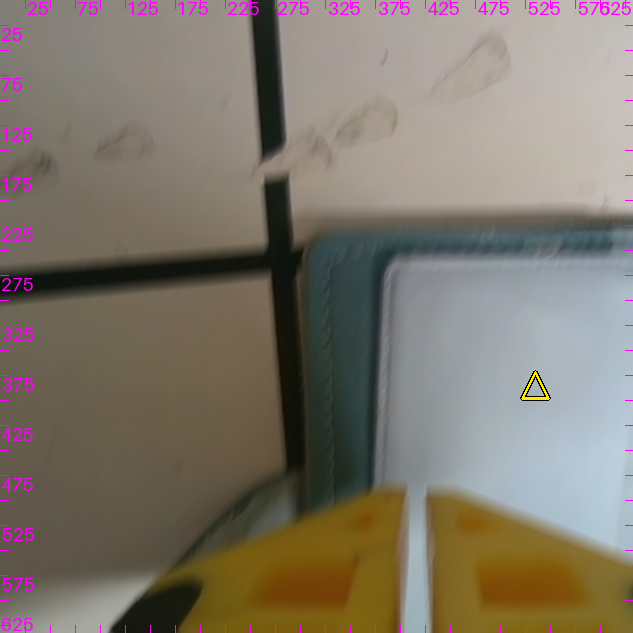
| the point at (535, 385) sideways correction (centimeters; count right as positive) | +2.2 |
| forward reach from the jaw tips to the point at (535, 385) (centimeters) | 2.5 |
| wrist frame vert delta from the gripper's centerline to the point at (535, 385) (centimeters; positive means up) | +0.7 |
